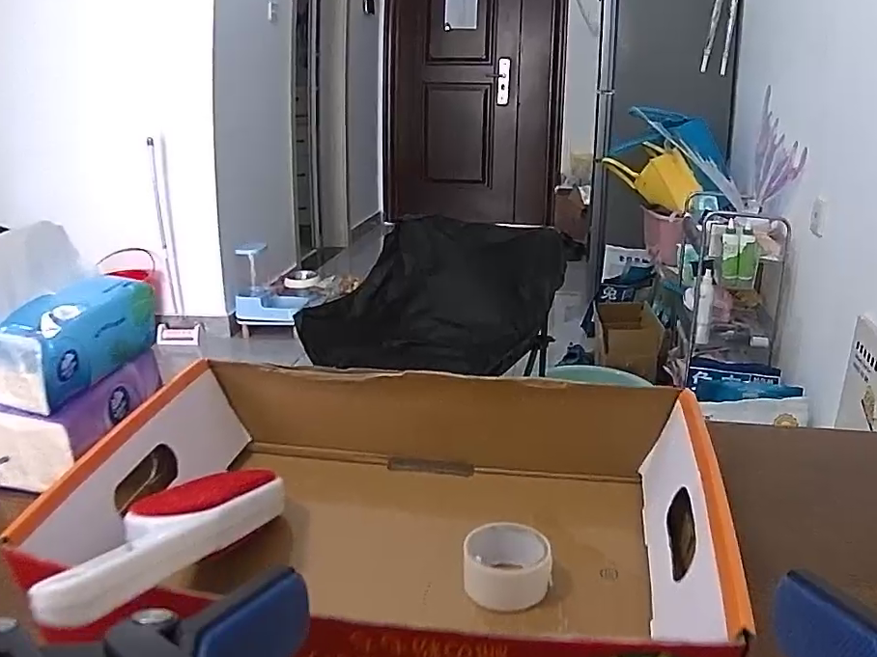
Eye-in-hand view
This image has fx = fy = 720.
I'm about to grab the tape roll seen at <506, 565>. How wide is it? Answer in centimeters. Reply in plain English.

The tape roll seen at <506, 565> has a width of 4.5 centimetres.

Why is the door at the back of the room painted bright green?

The door at the back isn't green; it is dark brown.

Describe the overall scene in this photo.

An open cardboard box with orange edges sits on a brown table, holding a roll of tape and a white-handled brush with a red pad, with blue gripper fingers visible at the bottom. Packs of tissues are stacked to the left. Behind the table is a home interior with a black fabric-covered object, a dark door and a cluttered metal rack.

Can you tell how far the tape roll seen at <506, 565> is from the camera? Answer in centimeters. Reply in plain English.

The distance from the camera to the tape roll seen at <506, 565> comes out to 37.9 centimetres.

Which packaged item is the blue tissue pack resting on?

A purple tissue pack

